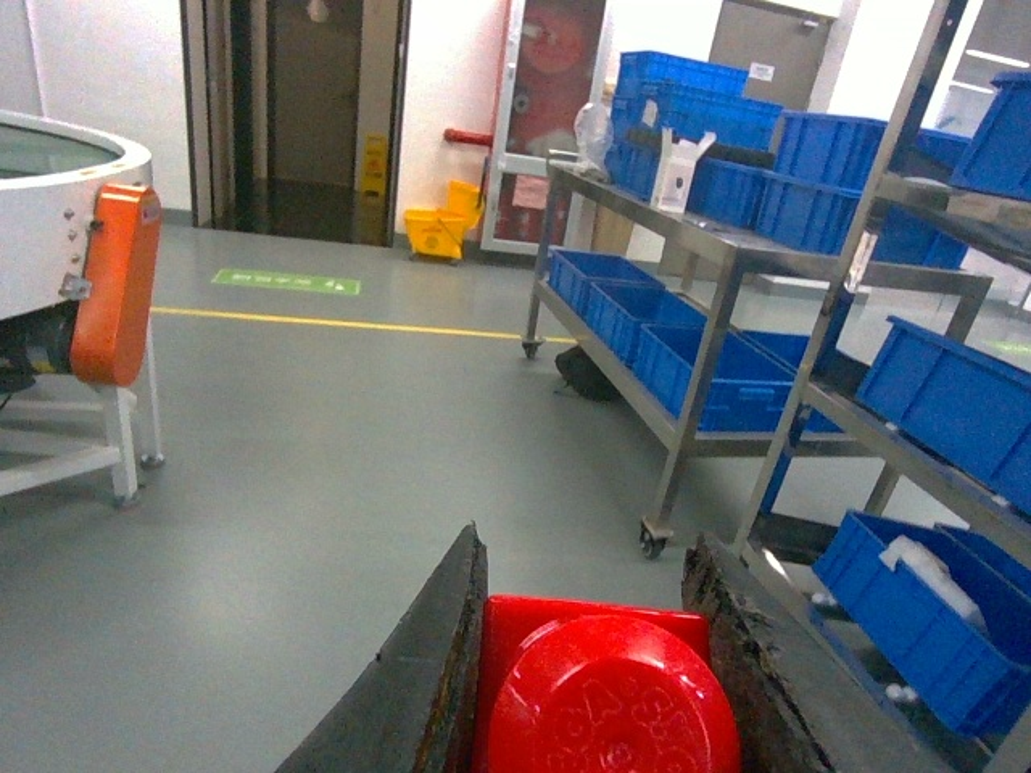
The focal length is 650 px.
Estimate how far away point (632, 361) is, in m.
2.121
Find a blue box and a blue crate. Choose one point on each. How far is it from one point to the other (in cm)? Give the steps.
Blue box: pixel (996, 160), depth: about 103.7 cm
Blue crate: pixel (960, 401), depth: about 109.2 cm
Gap in the image plane: about 39.2 cm
Depth gap = 109.2 - 103.7 = 5.5 cm
Straight-line distance = sqrt(gap in the image plane^2 + depth gap^2) = sqrt(39.2^2 + 5.5^2) = 39.6 cm
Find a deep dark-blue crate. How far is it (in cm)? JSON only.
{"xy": [621, 322], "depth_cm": 218.8}
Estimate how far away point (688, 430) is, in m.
1.686
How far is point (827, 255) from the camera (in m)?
1.611
